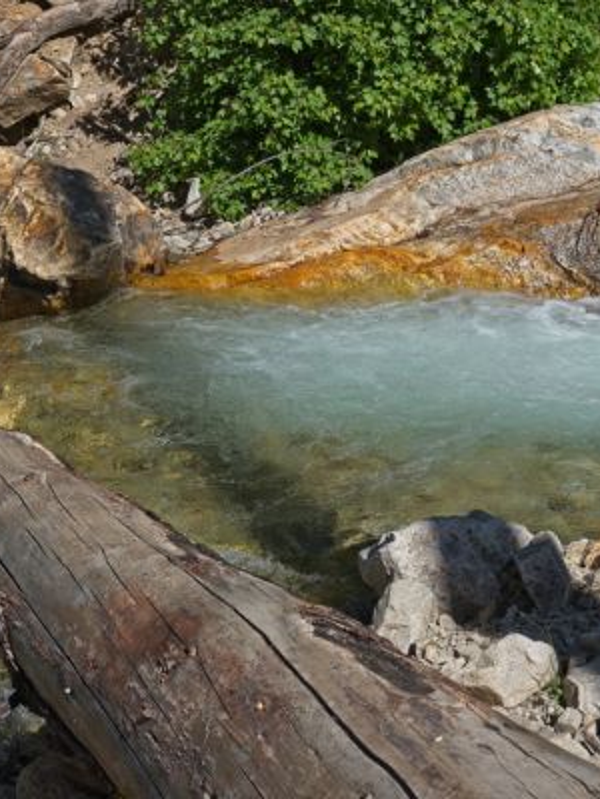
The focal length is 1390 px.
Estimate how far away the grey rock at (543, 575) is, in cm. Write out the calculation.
Opposite edges: (534, 534), (559, 609)
Real size ≈ 30.5 cm
Size in the image = sqrt((559 - 534)^2 + (609 - 534)^2) = 79 px
Depth = focal length * real size / size in the image = 1390 * 30.5 / 79 = 536.6 cm
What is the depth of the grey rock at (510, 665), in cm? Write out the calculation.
Opposite edges: (489, 699), (546, 642)
Real size ≈ 27.3 cm
Size in the image = sqrt((546 - 489)^2 + (699 - 642)^2) = 81 px
Depth = focal length * real size / size in the image = 1390 * 27.3 / 81 = 468.5 cm
